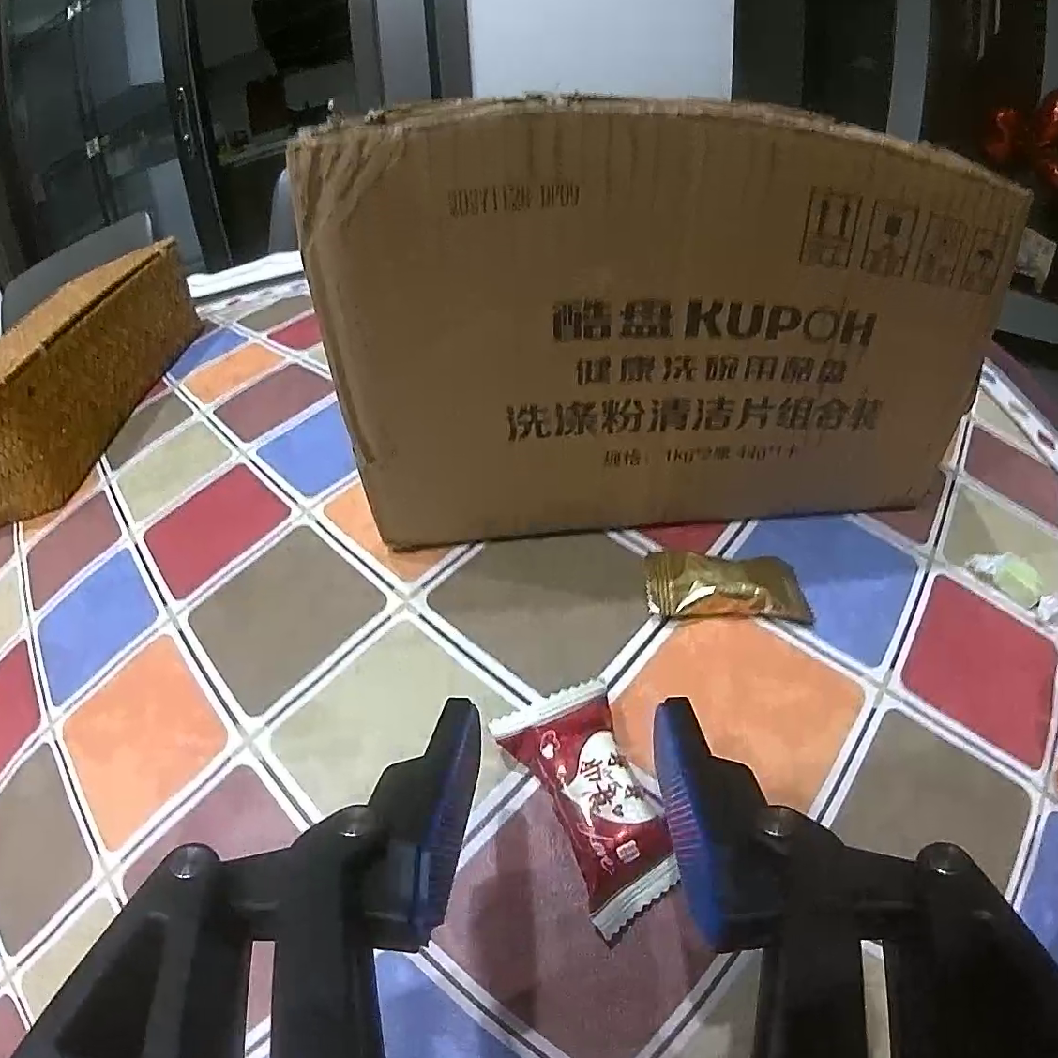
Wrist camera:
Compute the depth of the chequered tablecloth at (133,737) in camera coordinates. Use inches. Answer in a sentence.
From the viewpoint of this photo, the chequered tablecloth at (133,737) is 6.2 inches away.
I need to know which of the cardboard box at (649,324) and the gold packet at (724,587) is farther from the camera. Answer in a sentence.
Out of the cardboard box at (649,324) and the gold packet at (724,587), the one further from the camera is the gold packet.
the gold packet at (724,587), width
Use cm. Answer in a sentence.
The real width of the gold packet at (724,587) is roughly 2.0 centimetres.
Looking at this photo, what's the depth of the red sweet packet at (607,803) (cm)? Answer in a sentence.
The red sweet packet at (607,803) sits 13.2 centimetres from the camera.
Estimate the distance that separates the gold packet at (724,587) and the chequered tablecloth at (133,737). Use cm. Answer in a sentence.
A string stretched from the gold packet at (724,587) to the chequered tablecloth at (133,737) would measure 21.7 centimetres.
